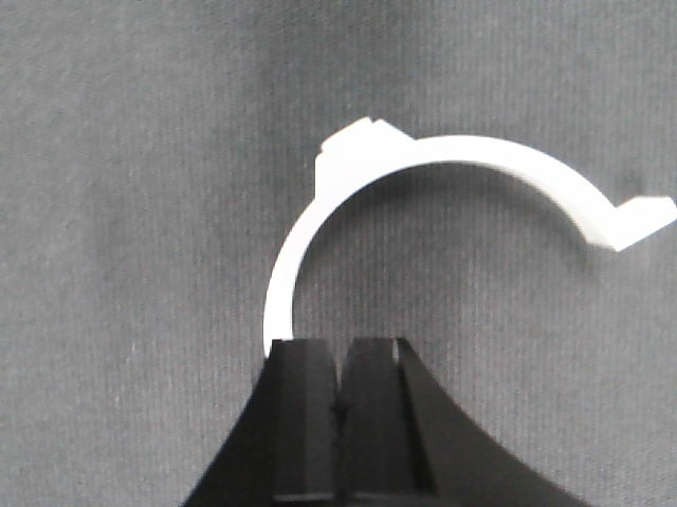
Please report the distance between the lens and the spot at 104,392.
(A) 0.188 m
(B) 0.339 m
(A)

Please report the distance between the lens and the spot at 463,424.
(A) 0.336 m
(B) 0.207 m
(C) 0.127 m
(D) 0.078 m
(D)

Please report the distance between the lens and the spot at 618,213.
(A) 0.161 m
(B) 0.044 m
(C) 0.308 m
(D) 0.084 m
(A)

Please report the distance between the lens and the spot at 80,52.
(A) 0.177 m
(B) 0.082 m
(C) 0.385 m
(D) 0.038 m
(A)

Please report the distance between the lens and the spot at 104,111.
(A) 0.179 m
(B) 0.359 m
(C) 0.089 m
(A)

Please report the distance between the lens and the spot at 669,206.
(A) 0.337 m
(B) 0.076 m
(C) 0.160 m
(C)

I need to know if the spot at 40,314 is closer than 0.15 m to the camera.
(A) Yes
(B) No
(B)

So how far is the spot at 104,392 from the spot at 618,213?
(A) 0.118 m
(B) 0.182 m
(B)

